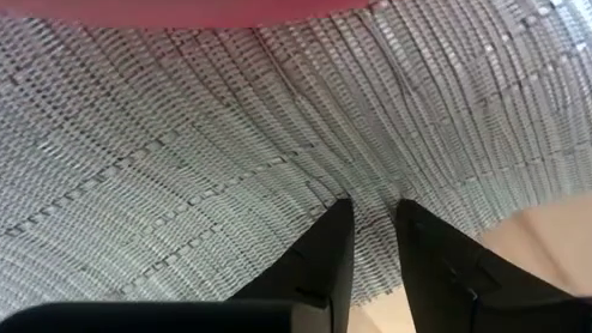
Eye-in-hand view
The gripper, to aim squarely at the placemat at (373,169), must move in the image up.
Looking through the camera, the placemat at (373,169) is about ninety-nine millimetres away.
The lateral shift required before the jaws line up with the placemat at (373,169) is four millimetres to the left.
